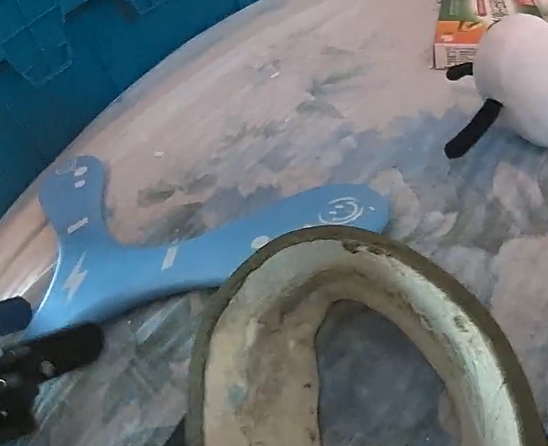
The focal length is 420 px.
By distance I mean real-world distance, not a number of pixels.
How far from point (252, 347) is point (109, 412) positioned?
8.9 cm

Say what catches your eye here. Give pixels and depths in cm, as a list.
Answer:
- tape roll (362, 414): 12.4 cm

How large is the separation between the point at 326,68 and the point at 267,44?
0.381ft

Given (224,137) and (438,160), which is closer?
(438,160)

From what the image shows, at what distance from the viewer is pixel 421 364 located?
12.8 centimetres

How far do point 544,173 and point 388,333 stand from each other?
0.367 ft

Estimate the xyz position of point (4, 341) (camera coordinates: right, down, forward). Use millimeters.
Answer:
(-148, 54, 187)

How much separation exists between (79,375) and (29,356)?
0.145 feet

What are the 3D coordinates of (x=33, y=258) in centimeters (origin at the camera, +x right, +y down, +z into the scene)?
(-17.8, 1.7, 27.6)

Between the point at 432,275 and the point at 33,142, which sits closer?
the point at 432,275

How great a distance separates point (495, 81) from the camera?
0.169 metres

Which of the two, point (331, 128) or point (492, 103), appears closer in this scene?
point (492, 103)

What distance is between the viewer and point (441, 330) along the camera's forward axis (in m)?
0.101

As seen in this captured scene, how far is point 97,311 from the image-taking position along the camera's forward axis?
18.1cm

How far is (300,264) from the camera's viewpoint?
119 millimetres

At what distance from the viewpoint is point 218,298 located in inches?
4.55

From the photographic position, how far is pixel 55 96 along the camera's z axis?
339 millimetres

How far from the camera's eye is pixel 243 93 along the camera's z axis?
12.97 inches
